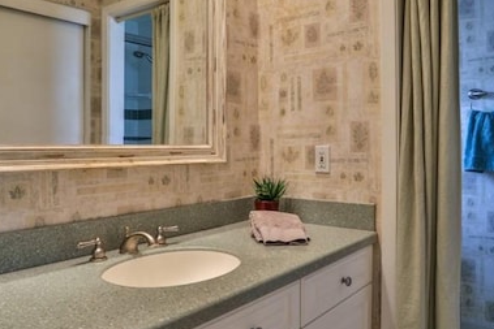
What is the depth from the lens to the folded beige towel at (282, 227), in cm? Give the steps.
Edge pixels: (250, 227), (305, 227)
True size across the line of sight ≈ 19.7 cm
Size in the image = 305 - 250 = 55 px
Focal length ≈ 410 px
Depth = focal length · true size / size in the image = 410 · 19.7 / 55 = 146.9 cm
